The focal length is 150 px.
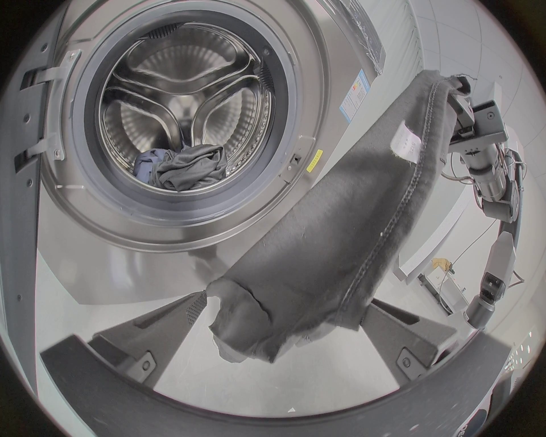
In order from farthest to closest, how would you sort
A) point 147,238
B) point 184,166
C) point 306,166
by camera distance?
point 306,166
point 184,166
point 147,238

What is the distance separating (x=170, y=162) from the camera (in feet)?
0.796

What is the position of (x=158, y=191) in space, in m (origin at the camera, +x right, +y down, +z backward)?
(-0.212, -0.048, -0.232)

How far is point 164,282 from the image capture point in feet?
0.971

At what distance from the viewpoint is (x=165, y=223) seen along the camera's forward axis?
214mm

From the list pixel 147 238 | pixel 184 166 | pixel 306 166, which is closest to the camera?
pixel 147 238

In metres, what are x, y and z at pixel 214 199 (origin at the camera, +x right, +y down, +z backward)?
(-0.111, -0.034, -0.274)

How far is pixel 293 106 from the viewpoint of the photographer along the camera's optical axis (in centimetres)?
19.8

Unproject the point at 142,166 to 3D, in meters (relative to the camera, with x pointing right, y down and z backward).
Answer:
(-0.294, -0.117, -0.259)

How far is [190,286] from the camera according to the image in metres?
0.366

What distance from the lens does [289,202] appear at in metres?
0.358

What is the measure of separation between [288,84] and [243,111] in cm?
32.4

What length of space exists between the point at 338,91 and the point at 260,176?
22.4cm

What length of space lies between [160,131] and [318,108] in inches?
16.30

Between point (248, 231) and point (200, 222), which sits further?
point (248, 231)

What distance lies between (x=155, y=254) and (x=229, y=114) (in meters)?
0.447

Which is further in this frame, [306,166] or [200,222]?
[306,166]

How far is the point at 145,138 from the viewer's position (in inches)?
12.08

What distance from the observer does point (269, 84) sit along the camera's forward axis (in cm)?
19.6

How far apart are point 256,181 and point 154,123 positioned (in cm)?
35.2

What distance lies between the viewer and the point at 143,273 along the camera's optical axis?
241mm

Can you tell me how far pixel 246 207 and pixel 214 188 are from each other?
82mm

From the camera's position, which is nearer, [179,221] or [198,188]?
[179,221]
